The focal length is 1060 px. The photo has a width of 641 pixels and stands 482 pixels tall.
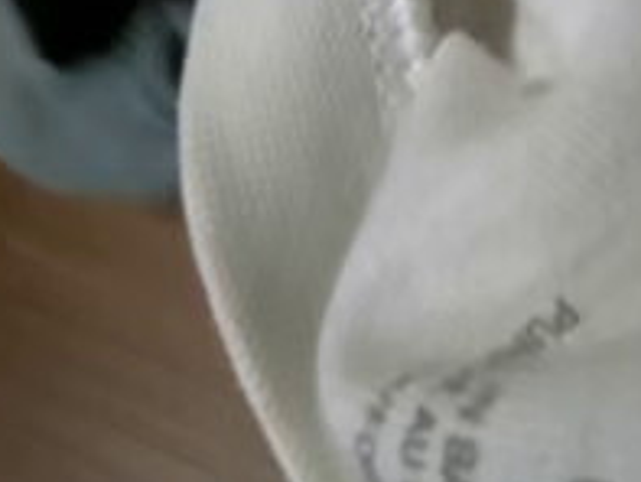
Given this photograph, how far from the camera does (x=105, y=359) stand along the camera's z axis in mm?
362

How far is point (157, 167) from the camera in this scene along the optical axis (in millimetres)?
300

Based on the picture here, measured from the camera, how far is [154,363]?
35.1 cm

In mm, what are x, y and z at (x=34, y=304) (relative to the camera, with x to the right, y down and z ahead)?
(-92, 20, 377)

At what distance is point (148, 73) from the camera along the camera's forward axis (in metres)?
0.272

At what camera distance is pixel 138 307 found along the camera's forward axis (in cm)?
35.4

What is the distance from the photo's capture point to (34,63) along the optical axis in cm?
30.0

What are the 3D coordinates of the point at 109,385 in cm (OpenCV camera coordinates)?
(-6.5, 4.6, 36.1)

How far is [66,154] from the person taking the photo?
0.313 m

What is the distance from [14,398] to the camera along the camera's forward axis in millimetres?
384

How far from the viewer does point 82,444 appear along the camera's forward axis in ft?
1.210
